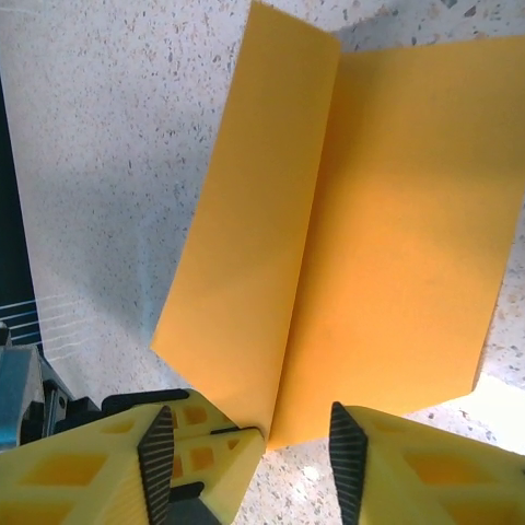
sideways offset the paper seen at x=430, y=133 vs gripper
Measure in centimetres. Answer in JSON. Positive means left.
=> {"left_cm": -5.3}
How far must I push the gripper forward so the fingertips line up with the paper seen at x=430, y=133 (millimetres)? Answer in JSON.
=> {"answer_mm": 62}
